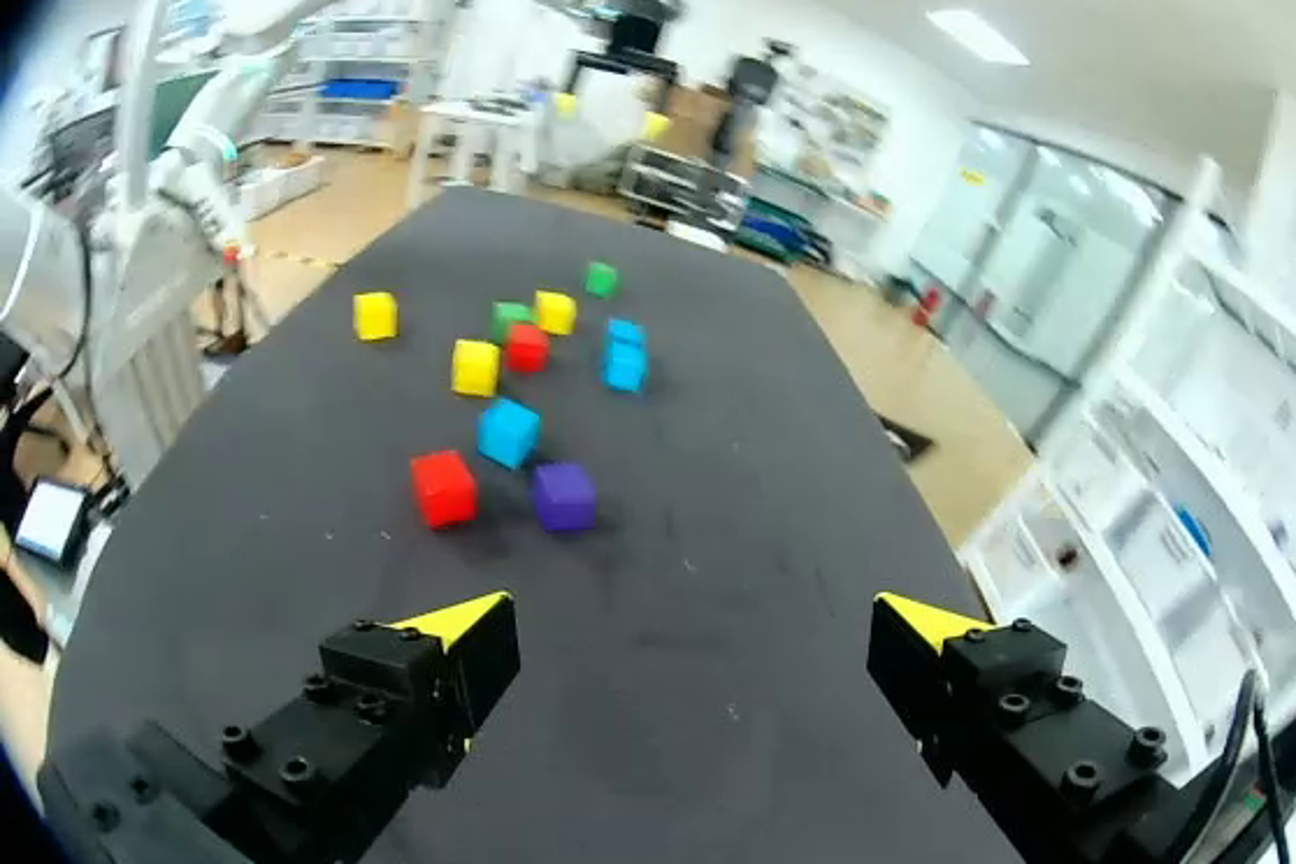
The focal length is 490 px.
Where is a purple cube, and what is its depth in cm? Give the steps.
Location: (563, 493)
Endpoints: (563, 463), (563, 533)
Apparent size = 533 − 463 = 70 px
Actual size ≈ 4.4 cm
Distance from the camera = focal length × actual size ÷ apparent size = 490 × 4.4 ÷ 70 = 30.8 cm
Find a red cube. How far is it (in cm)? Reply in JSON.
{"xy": [444, 484], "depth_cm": 25.1}
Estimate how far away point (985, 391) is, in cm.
364.3
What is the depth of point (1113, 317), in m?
2.531
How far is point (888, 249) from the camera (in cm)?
455.6
